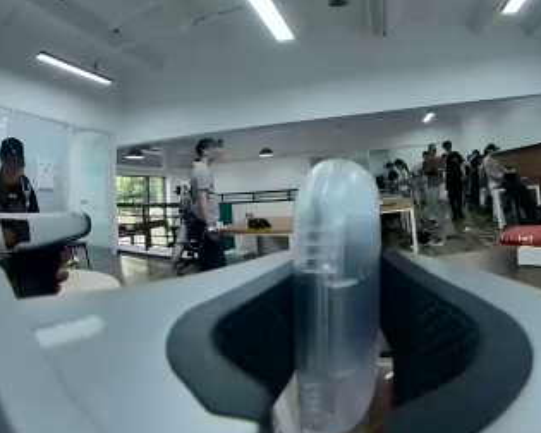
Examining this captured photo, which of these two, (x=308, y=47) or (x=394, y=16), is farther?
(x=308, y=47)

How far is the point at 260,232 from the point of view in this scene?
296.9 cm

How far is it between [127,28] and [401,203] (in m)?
5.155

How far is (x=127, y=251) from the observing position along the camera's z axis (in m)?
5.721

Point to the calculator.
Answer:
(332,287)

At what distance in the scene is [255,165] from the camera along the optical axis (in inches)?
236.85

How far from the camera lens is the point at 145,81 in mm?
4762

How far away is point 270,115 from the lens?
3.822 m

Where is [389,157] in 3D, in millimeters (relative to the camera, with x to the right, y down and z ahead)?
(2404, -1142, 4862)

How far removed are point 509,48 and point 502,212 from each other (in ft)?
9.264

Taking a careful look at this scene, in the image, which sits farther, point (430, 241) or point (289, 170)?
point (289, 170)

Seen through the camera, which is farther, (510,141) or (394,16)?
(510,141)

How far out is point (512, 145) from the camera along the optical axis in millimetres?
3627

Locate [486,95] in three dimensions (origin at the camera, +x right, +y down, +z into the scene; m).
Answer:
(2.960, -1.534, 2.467)

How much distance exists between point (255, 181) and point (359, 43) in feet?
12.567

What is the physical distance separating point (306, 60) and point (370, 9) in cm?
129.4

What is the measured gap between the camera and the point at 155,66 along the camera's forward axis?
14.807ft

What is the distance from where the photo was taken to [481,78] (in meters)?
2.437
